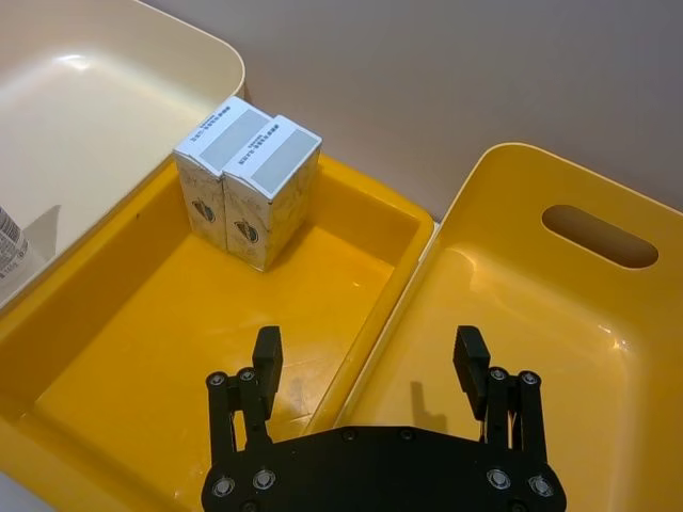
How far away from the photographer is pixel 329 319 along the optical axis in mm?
318

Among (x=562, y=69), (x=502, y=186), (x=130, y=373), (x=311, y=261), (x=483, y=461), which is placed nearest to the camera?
(x=483, y=461)

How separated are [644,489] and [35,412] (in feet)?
1.282

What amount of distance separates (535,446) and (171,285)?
26.6cm

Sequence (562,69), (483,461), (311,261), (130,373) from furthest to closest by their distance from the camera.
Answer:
(311,261)
(130,373)
(562,69)
(483,461)

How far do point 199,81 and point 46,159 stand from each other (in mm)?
149

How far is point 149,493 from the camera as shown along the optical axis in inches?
9.52

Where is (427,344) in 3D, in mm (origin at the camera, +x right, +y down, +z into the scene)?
(64, 67, 320)

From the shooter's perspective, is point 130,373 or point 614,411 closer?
point 130,373

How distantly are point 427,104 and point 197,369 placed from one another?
245 mm

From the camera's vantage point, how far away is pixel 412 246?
0.919 feet

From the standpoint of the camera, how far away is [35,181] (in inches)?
13.66

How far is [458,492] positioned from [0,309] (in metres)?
0.238

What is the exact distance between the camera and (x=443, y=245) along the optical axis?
0.356 meters

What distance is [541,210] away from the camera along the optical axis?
11.92 inches

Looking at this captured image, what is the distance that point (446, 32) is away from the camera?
25.1 cm

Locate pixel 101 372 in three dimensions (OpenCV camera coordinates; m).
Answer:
(-0.161, 0.078, 0.277)

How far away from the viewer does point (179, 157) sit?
25.4cm

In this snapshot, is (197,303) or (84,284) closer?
(84,284)

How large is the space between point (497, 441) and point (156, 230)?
253 millimetres

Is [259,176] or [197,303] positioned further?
[197,303]

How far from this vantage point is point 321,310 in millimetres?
320

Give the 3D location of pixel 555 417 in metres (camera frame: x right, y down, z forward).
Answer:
(0.156, 0.119, 0.306)
